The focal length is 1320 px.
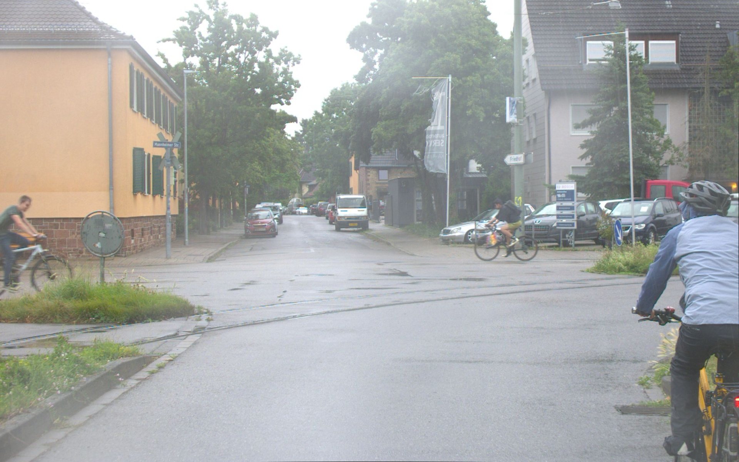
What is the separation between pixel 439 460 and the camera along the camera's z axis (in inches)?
317

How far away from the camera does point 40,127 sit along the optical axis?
135ft

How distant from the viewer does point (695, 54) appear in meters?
62.8

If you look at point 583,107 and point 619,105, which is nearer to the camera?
point 619,105

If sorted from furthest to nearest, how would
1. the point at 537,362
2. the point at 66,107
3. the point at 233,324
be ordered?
the point at 66,107
the point at 233,324
the point at 537,362

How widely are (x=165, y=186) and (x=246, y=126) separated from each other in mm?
19636

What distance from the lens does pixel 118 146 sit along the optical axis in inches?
1625

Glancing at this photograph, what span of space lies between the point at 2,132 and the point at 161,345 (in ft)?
93.0

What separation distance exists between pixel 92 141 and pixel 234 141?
26.5 metres

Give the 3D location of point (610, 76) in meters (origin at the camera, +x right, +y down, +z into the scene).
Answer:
(10.64, -6.49, 57.64)

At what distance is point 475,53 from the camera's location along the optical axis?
5828 centimetres

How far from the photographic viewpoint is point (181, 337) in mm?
15527

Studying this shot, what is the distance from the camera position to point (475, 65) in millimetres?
58192

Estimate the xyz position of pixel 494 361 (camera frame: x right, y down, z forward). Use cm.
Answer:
(131, 139, 1363)

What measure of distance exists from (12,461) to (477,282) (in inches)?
715

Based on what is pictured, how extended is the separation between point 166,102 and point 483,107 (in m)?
14.5

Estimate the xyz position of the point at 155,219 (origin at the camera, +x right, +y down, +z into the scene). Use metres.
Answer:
(-7.49, -0.25, 46.75)

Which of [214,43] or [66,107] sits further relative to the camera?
[214,43]

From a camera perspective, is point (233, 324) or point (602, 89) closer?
point (233, 324)

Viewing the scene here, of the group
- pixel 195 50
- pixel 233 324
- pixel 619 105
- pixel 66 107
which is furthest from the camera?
pixel 195 50

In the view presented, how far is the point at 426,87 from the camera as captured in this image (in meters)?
58.6

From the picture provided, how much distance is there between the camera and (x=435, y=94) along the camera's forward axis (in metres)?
58.0

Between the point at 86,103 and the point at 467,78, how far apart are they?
68.3ft
